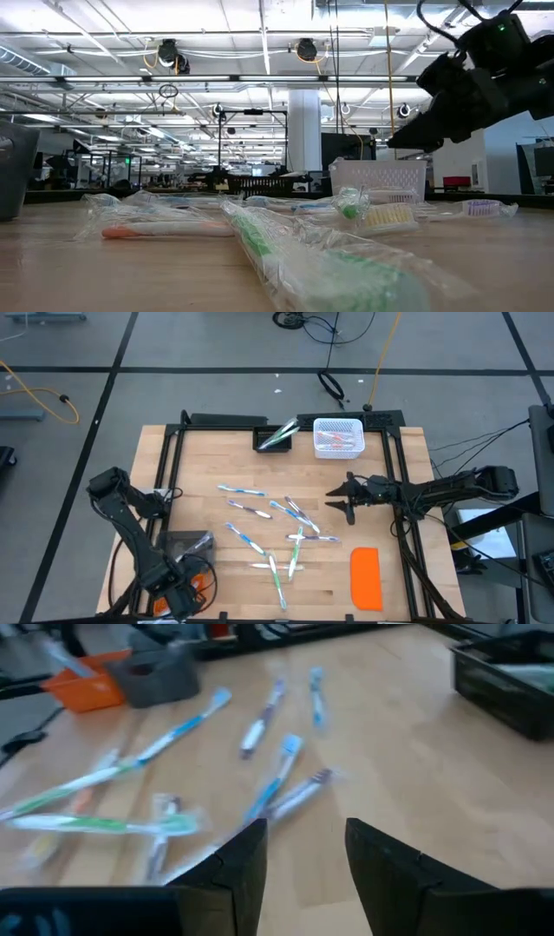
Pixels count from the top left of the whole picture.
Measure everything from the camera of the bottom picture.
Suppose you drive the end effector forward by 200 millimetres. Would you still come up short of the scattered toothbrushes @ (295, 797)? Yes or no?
no
